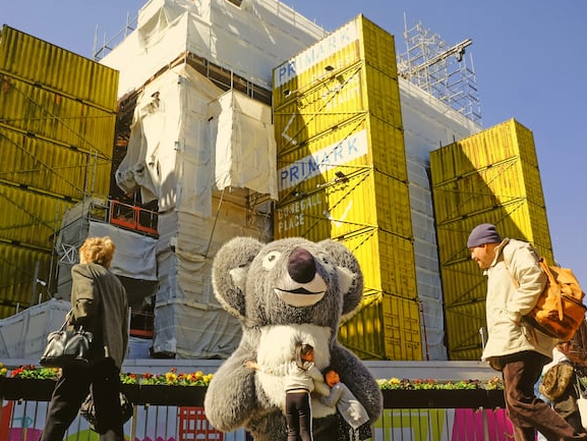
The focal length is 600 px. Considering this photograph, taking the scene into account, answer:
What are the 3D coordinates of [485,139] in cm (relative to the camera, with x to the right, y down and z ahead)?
(921, -390, 2893)

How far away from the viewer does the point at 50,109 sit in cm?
2243

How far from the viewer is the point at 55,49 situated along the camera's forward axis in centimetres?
2362

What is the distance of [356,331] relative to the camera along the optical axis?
70.1 feet

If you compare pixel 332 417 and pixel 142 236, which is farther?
pixel 142 236

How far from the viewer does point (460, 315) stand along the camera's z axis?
27054mm

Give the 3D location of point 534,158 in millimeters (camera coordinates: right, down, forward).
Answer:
(11224, -2892, 28174)

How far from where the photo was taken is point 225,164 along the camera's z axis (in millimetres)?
22418

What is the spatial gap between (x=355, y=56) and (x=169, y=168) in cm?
904

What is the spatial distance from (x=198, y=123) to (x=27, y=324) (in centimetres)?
1073

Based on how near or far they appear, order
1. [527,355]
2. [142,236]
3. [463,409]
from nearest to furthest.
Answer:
1. [527,355]
2. [463,409]
3. [142,236]

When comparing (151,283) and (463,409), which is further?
(151,283)

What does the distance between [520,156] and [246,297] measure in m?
23.8

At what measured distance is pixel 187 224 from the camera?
2166cm

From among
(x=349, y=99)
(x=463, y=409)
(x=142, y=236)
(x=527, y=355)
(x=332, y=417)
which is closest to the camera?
(x=527, y=355)

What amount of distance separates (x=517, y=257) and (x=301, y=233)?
21215mm

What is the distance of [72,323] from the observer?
131 inches

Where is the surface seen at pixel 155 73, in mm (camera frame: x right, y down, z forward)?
(-6041, -6392, 25847)

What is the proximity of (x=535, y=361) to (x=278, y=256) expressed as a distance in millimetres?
3008

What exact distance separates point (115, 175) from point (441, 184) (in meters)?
15.8

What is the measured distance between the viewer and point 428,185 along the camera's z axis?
102 feet

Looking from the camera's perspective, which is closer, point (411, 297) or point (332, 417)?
point (332, 417)

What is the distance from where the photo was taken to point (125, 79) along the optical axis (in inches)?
1096
